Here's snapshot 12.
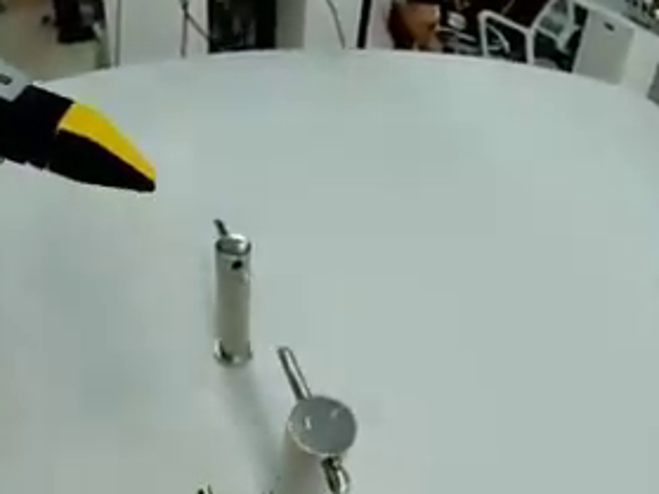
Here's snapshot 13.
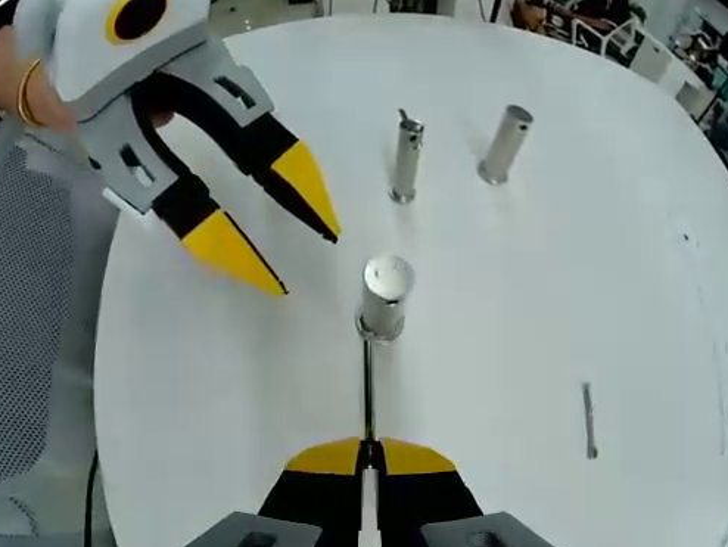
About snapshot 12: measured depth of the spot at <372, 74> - 548 millimeters
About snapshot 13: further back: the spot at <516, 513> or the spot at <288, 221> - the spot at <288, 221>
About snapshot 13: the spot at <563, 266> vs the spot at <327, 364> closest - the spot at <327, 364>
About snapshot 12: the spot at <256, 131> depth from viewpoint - 398 millimeters
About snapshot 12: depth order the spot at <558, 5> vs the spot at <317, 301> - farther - the spot at <558, 5>
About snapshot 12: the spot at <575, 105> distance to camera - 638 millimeters
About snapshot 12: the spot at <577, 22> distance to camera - 2960 millimeters
